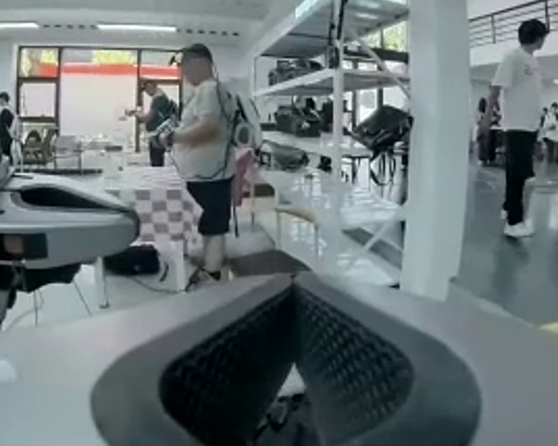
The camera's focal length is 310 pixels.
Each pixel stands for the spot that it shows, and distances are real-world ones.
Question: What distance separates pixel (67, 78) from pixel (123, 3)? A rough figure will do. Answer in a sentence.
Answer: That's roughly 1.6 m.

Question: From pixel (128, 42), how far is pixel (242, 263)? A rough figure will do. Tell me briefly.
Answer: Roughly 4.0 m in a straight line.

Question: Are the camera and pixel (123, 3) less than 2.2 m apart?
Answer: no

Question: Of the two, pixel (523, 284) and pixel (140, 259), which one is farther back? Answer in a sentence.
Answer: That would be pixel (140, 259).

Question: Which is nearer to the camera, would you say: pixel (128, 42) or pixel (242, 263)? Tell me briefly.
Answer: Pixel (242, 263).

Question: I need to know: is pixel (67, 78) nearer the camera than pixel (200, 157) is?
Answer: no

Question: How far are pixel (200, 157) and pixel (523, 284) from each other? A rough figure will do. Tell me briefly.
Answer: ~1.9 m

